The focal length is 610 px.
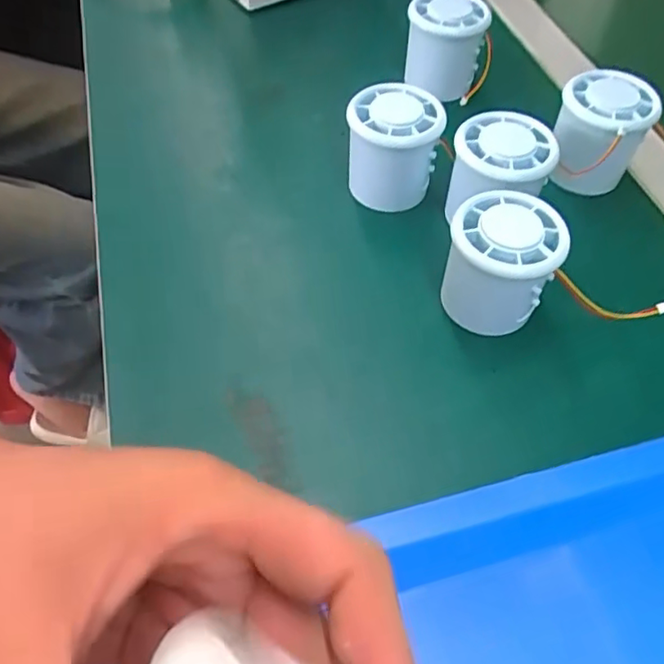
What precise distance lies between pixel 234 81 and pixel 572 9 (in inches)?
53.74

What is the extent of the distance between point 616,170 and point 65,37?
68.1cm

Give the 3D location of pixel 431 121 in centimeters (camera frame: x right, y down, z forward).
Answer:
(5.8, -12.3, 35.5)

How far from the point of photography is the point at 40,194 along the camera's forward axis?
0.709 metres

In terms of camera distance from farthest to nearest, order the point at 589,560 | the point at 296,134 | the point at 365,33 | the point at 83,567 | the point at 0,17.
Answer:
the point at 0,17
the point at 365,33
the point at 296,134
the point at 589,560
the point at 83,567

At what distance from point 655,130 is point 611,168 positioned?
0.106 ft

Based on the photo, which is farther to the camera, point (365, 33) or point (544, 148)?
point (365, 33)

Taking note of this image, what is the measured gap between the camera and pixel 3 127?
2.617 feet

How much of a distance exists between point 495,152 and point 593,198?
10.7cm

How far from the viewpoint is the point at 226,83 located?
18.19 inches

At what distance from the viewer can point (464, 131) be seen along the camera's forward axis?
1.156 ft

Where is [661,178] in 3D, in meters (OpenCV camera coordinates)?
(0.208, -0.097, 0.383)

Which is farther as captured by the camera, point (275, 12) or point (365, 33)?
point (275, 12)

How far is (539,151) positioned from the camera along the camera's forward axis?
13.26 inches

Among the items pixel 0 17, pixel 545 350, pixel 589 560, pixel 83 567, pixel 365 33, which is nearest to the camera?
pixel 83 567

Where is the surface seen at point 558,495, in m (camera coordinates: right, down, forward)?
(0.092, 0.067, 0.247)

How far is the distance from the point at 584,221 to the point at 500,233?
0.428 ft

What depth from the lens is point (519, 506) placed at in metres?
0.244

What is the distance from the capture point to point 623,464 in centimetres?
25.4

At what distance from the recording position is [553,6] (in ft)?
4.857

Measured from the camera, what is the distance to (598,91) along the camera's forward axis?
1.239 ft

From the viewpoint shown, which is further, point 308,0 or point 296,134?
point 308,0

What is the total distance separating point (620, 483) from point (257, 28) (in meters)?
0.459
